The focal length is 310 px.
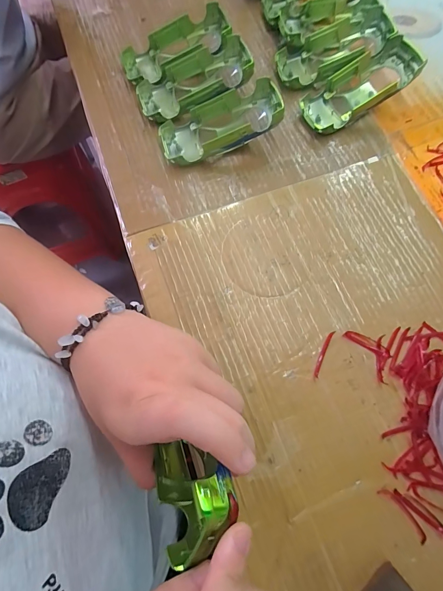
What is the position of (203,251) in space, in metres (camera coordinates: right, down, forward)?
(-0.018, -0.044, 0.315)

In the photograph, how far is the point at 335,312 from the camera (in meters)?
0.30

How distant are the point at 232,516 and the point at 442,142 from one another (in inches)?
17.10

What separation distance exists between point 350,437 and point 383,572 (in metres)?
0.09

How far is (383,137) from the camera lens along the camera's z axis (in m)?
0.37

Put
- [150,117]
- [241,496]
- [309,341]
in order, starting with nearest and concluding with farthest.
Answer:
[241,496], [309,341], [150,117]

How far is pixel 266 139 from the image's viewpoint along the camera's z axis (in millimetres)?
362

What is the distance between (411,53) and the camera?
35.3 centimetres

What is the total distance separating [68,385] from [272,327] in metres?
0.17

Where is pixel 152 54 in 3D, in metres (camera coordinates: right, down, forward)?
(-0.086, -0.298, 0.388)

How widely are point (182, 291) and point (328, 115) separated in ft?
0.91

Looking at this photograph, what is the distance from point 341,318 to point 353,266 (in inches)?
2.25

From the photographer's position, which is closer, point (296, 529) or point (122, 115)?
point (296, 529)

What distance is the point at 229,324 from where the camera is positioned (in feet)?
0.96

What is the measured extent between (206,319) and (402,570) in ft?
0.80

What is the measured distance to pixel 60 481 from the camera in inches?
7.89

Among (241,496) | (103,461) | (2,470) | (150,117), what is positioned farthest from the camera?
(150,117)

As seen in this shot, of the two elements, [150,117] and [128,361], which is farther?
[150,117]

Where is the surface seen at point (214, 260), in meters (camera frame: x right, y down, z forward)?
(-0.007, -0.035, 0.313)

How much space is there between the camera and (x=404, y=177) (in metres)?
0.35

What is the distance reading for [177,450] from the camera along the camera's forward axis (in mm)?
231

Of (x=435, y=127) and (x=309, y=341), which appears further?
(x=435, y=127)

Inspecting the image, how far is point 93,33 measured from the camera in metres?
0.41
